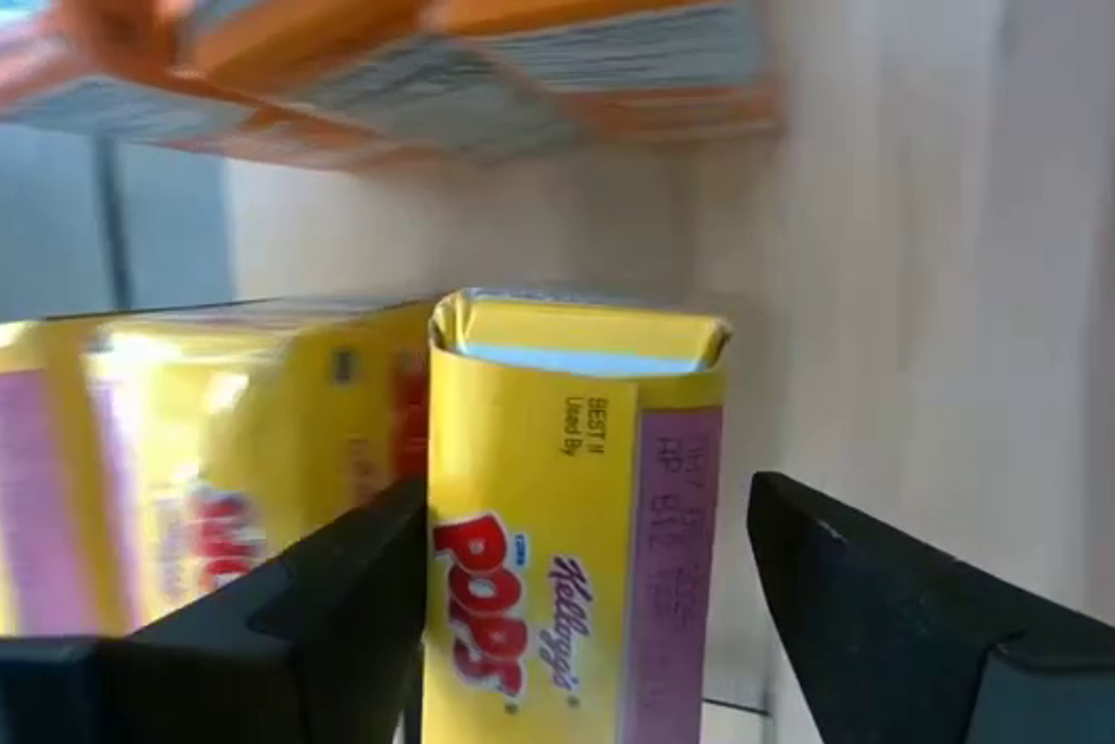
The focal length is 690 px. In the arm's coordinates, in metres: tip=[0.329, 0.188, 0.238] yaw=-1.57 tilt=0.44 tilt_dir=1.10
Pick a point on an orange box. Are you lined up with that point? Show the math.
Orange box: at (651, 64)
Going straight down, the gripper lands at: (603, 505)
Error right in the image: about 0.005 m
Error up in the image: about 0.069 m
Image right, in the arm's axes = (cos(yaw), sin(yaw)) = (cos(-1.57), sin(-1.57)) = (0.001, -1.000)
Image up, in the arm's axes = (-sin(yaw), cos(yaw)) = (1.000, 0.001)
Move = error right * image right + error up * image up = 0.005 * (0.001, -1.000) + 0.069 * (1.000, 0.001) = (0.069, -0.005) m
New position = tip + move = (0.329, 0.188) + (0.069, -0.005) = (0.398, 0.183) m
Length of the move = sqrt(0.069^2 + (-0.005)^2) = 0.069 m
Lined up (within 0.02 m)? 0.069 >= 0.02, so no
